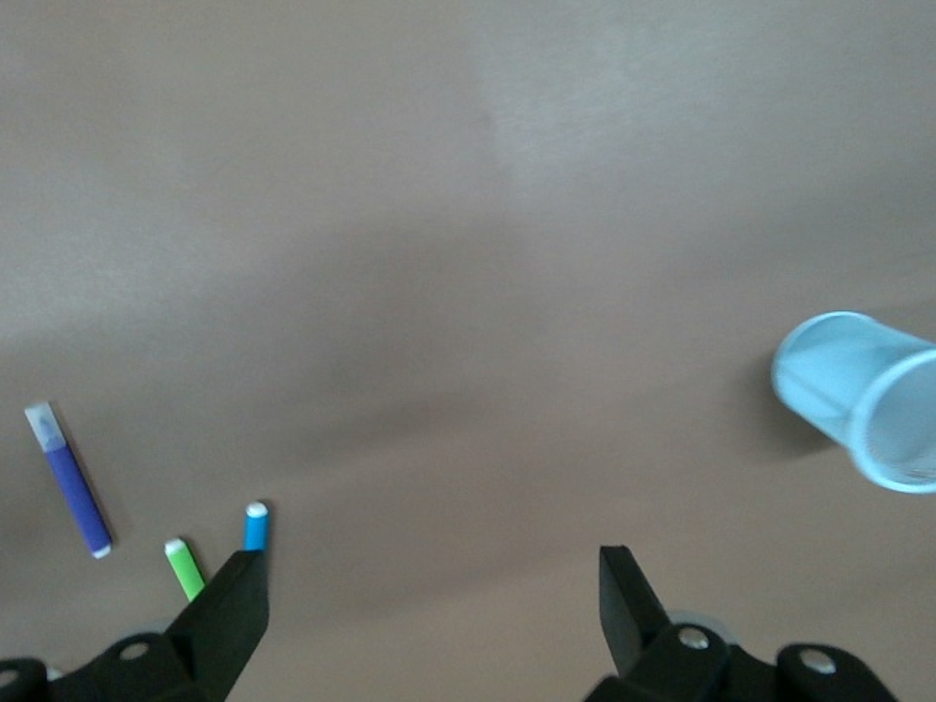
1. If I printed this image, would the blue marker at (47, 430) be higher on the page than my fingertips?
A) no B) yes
B
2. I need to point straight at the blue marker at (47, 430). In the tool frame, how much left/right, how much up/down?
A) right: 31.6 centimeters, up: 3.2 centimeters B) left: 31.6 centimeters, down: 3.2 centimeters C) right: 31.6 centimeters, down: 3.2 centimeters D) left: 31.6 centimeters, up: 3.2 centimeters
B
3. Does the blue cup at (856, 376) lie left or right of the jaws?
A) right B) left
A
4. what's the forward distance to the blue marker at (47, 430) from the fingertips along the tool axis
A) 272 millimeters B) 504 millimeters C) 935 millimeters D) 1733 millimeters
A
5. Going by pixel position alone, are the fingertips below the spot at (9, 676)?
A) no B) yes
A
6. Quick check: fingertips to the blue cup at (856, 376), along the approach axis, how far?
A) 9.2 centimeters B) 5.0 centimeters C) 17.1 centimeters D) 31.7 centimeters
C
